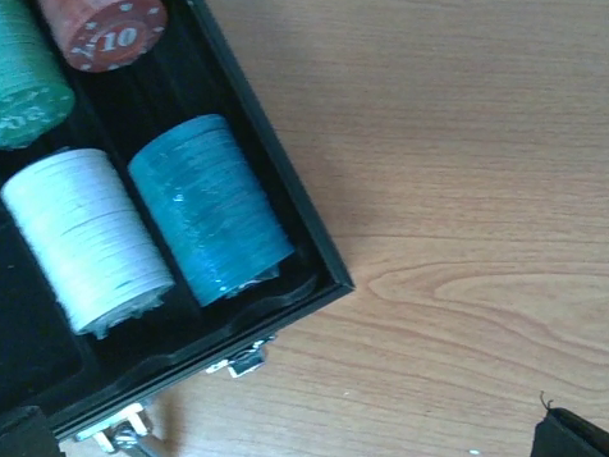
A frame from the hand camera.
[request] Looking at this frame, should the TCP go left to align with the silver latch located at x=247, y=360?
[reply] Yes.
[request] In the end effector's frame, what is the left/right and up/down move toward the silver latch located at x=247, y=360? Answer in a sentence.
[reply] The gripper should go 1.6 cm to the left and 3.8 cm down.
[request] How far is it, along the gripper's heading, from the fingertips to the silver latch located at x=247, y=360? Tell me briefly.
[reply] 7.3 cm in the pointing direction.
